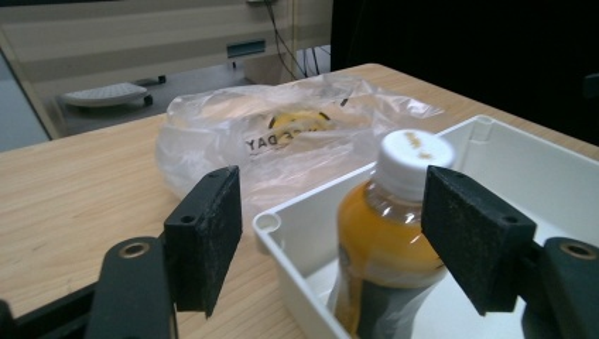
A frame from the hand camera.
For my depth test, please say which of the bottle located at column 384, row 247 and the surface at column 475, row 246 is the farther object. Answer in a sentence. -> The bottle located at column 384, row 247 is further away.
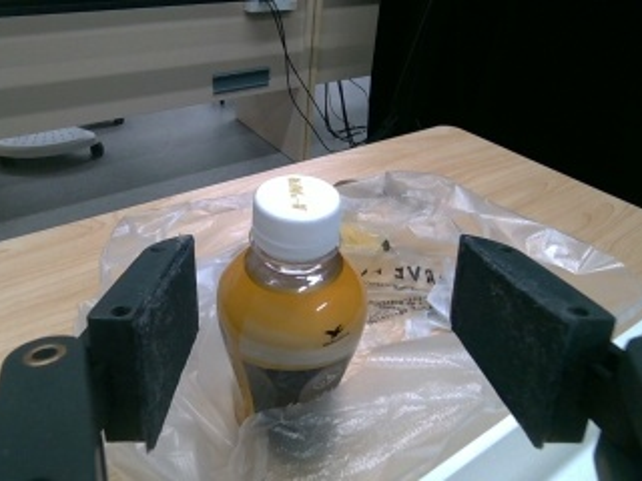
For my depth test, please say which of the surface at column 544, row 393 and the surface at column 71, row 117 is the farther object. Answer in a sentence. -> The surface at column 71, row 117 is further away.
